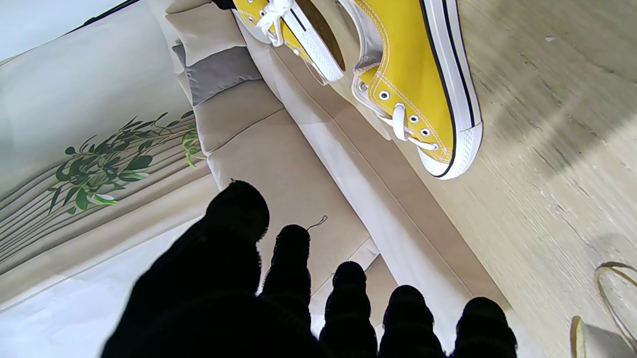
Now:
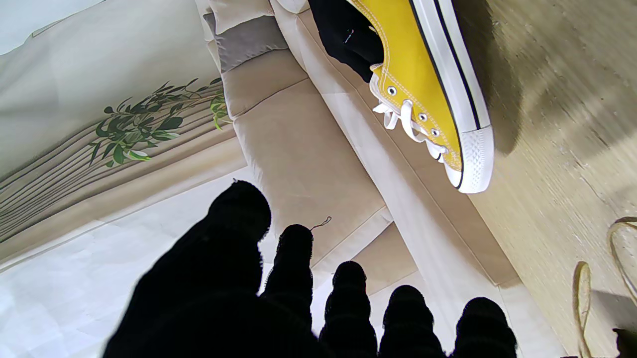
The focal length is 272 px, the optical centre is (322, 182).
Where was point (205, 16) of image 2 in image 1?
[174, 48]
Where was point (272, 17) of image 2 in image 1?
[245, 47]
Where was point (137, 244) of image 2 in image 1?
[104, 299]
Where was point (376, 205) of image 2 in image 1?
[361, 238]
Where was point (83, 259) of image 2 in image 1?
[42, 322]
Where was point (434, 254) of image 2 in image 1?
[422, 284]
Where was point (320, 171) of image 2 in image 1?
[301, 205]
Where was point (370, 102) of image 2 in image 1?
[348, 131]
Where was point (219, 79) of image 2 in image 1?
[191, 113]
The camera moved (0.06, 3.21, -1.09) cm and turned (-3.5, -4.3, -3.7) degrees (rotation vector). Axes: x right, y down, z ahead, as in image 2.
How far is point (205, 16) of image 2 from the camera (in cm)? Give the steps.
Same point in image 1: (174, 48)
Lens distortion: small
Without the rotation = (174, 48) rotated by (3.5, 4.3, 3.7) degrees = (204, 23)
Parallax in y = 23 - 16 = 7 px, too small to triangulate
Depth ≈ 84.2 cm
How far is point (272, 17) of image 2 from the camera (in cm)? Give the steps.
Same point in image 1: (245, 47)
Lens distortion: small
Without the rotation = (245, 47) rotated by (3.5, 4.3, 3.7) degrees = (274, 24)
Parallax in y = 24 - 17 = 7 px, too small to triangulate
Depth ≈ 81.7 cm
